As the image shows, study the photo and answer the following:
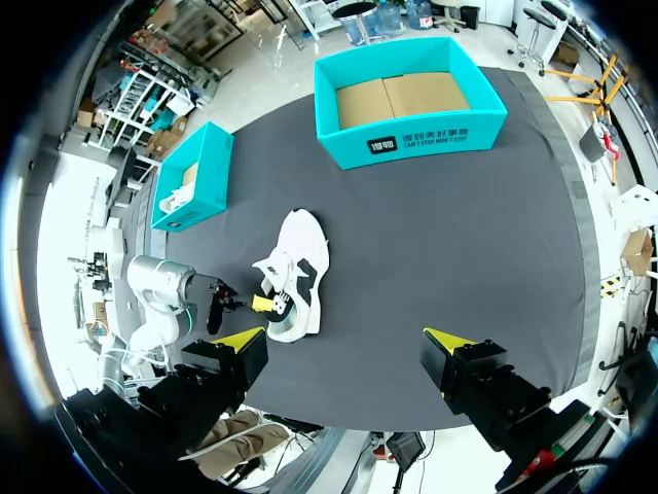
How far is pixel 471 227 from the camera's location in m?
0.391

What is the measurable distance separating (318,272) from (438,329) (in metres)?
0.283

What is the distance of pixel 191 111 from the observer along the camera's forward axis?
2340mm

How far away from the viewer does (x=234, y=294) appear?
38.6 centimetres

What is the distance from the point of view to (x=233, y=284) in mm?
574

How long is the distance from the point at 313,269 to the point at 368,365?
0.249 metres

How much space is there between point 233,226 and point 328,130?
398 millimetres

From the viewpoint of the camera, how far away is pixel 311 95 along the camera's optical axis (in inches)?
21.59

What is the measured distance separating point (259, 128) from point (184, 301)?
1.911ft

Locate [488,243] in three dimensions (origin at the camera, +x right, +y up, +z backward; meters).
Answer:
(0.296, 0.020, -0.376)

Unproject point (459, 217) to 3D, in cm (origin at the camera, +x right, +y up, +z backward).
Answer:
(23.6, 7.4, -40.0)

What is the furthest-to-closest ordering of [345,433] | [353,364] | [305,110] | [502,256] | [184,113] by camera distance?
1. [184,113]
2. [345,433]
3. [305,110]
4. [353,364]
5. [502,256]

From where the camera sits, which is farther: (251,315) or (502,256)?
(251,315)

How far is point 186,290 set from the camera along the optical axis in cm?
35.0

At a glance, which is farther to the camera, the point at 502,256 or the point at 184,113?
the point at 184,113

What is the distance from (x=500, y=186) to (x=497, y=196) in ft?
0.084

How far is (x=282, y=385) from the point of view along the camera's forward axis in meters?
0.502

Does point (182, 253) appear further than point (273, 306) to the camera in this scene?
Yes

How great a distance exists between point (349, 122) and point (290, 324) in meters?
0.507

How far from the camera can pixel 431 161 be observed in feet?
1.393

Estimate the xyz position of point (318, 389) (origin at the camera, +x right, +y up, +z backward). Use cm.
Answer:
(-6.9, -34.5, -46.7)

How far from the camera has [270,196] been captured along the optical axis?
551 mm

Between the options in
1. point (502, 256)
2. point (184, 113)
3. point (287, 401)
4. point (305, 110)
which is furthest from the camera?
point (184, 113)
